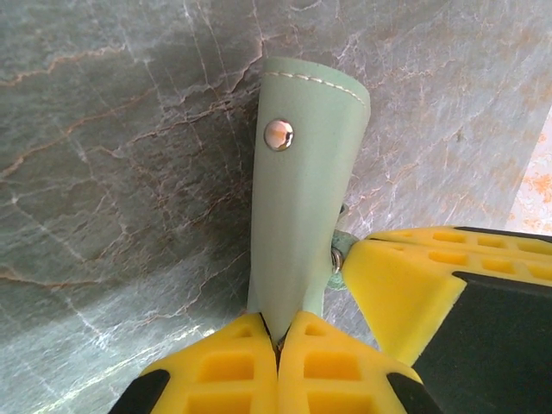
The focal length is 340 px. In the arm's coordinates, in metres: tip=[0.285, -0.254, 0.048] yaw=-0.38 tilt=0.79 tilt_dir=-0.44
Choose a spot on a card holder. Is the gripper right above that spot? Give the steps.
Card holder: pixel (302, 198)
Where the gripper would land: (200, 273)
Offset right in the image: about 0.008 m
Offset up in the image: about 0.040 m
Image right, in the arm's axes = (cos(yaw), sin(yaw)) = (cos(-0.38), sin(-0.38)) = (0.929, -0.371)
Image up, in the arm's axes = (-sin(yaw), cos(yaw)) = (0.371, 0.929)
Move = offset right * image right + offset up * image up = 0.008 * (0.929, -0.371) + 0.040 * (0.371, 0.929) = (0.022, 0.034) m
New position = tip + move = (0.285, -0.254) + (0.022, 0.034) = (0.307, -0.220) m
Length of the move = sqrt(0.022^2 + 0.034^2) = 0.040 m
Lined up (within 0.02 m)? 0.040 >= 0.02, so no
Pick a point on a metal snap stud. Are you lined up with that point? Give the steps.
Metal snap stud: pixel (277, 134)
Where the gripper would land: (200, 273)
Offset right in the image: about 0.005 m
Offset up in the image: about 0.054 m
Image right, in the arm's axes = (cos(yaw), sin(yaw)) = (cos(-0.38), sin(-0.38)) = (0.929, -0.371)
Image up, in the arm's axes = (-sin(yaw), cos(yaw)) = (0.371, 0.929)
Move = offset right * image right + offset up * image up = 0.005 * (0.929, -0.371) + 0.054 * (0.371, 0.929) = (0.025, 0.048) m
New position = tip + move = (0.285, -0.254) + (0.025, 0.048) = (0.310, -0.206) m
Length of the move = sqrt(0.025^2 + 0.048^2) = 0.054 m
Lined up (within 0.02 m)? 0.054 >= 0.02, so no
